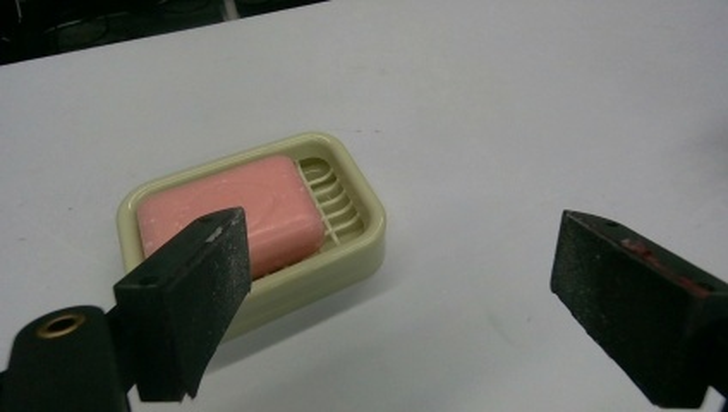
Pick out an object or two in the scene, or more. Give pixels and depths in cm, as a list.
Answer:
- cream soap dish (361, 249): 17.9 cm
- pink soap bar (272, 206): 17.3 cm

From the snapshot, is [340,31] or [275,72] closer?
[275,72]

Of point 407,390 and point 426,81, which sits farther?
point 426,81

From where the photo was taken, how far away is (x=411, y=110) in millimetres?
281

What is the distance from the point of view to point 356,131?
265mm

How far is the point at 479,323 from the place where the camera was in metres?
0.19

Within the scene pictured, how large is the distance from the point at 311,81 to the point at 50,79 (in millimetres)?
196

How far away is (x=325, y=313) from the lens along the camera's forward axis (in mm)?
191

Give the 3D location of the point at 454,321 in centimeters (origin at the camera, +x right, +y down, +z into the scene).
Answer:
(4.6, 5.9, 19.1)

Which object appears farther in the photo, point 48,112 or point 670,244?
point 48,112

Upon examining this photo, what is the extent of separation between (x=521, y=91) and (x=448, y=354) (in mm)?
221

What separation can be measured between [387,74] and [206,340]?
27.1 cm

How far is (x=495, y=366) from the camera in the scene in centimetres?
18.0

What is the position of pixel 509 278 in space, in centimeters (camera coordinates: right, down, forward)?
(8.0, 4.0, 20.6)

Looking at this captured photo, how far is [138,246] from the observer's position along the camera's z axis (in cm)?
17.3

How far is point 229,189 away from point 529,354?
0.17m

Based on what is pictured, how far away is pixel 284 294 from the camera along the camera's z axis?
0.17 metres

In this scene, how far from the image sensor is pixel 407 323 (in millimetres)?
190
